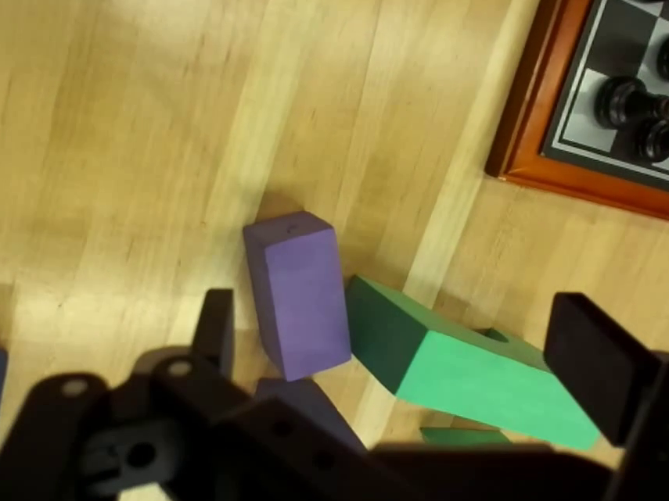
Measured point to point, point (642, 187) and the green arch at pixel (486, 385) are 20 cm apart.
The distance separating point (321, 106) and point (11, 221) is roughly 16 cm.
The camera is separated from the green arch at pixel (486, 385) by 30 cm.
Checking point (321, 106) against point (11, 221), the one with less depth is point (11, 221).
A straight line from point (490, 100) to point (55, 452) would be 32 cm long.
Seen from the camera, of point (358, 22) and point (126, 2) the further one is point (358, 22).
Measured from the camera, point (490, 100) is 34 cm away.
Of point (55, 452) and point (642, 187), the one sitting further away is point (642, 187).
